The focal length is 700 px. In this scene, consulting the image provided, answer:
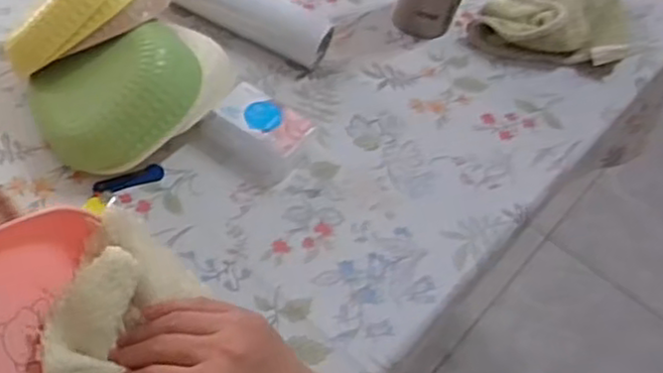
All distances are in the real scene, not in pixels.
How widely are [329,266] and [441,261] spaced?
0.305 feet

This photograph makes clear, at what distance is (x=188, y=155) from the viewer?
2.010ft

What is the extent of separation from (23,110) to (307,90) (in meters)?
0.274

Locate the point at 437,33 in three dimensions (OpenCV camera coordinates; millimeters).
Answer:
(107, -164, 780)

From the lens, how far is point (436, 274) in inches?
23.45

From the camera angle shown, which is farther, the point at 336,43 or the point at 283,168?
the point at 336,43

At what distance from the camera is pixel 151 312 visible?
46.3 cm

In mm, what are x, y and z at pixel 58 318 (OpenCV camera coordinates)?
(-174, 85, 424)

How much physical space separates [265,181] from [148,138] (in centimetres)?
11.3

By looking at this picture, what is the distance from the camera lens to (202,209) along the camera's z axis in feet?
1.900

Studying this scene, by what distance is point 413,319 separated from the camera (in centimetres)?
56.7

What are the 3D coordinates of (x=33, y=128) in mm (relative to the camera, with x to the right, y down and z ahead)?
(-264, -52, 584)

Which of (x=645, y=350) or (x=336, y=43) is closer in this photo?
(x=336, y=43)

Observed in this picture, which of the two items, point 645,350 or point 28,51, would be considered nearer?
point 28,51

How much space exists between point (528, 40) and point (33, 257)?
1.816 feet

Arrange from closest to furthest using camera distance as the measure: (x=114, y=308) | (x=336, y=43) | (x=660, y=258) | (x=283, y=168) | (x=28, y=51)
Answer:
(x=114, y=308) → (x=28, y=51) → (x=283, y=168) → (x=336, y=43) → (x=660, y=258)

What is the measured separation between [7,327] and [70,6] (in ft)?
0.868

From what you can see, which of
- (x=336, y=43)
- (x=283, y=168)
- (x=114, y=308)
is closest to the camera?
(x=114, y=308)

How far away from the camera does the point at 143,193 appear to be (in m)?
0.580

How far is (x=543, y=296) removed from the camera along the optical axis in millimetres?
1460

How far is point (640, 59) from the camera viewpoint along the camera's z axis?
2.732ft

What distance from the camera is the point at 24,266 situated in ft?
1.430

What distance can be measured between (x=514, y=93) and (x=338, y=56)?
0.580 feet
